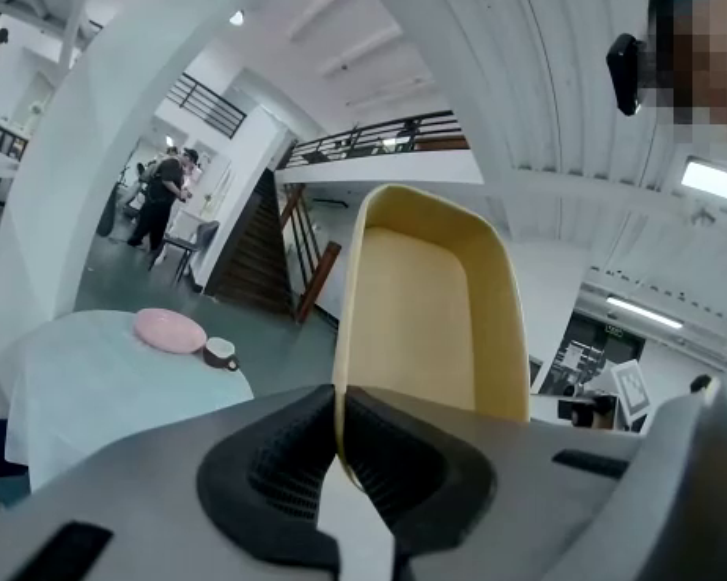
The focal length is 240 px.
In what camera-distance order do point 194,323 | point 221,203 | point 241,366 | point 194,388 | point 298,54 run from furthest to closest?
1. point 298,54
2. point 221,203
3. point 241,366
4. point 194,323
5. point 194,388

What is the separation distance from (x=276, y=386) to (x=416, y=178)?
268.8cm

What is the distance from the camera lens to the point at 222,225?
227.7cm

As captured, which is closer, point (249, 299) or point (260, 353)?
point (260, 353)

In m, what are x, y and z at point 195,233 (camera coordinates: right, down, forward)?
(-2.101, -0.694, 2.517)

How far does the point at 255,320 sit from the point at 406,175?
2.568 m

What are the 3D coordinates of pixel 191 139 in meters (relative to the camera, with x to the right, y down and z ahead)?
(-3.894, -3.442, 3.990)

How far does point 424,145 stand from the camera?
3084 mm

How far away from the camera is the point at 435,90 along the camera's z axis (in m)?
4.496

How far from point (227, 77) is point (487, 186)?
6504 mm

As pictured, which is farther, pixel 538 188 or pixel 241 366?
pixel 538 188

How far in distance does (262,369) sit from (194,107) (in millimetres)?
6116

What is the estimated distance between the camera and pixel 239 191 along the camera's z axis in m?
2.281

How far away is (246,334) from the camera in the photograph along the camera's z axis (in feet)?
6.876

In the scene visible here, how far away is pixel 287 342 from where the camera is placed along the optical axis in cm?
243.5

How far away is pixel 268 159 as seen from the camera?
7.496ft

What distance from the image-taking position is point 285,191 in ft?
17.066

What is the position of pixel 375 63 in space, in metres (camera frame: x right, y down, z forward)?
(0.434, -5.499, 4.396)

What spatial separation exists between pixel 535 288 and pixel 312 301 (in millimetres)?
2971

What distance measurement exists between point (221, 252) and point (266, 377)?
1.518m

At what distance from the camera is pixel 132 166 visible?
11.270ft

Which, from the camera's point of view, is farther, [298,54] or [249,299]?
[298,54]

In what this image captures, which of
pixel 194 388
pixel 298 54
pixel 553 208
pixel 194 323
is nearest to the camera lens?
pixel 194 388
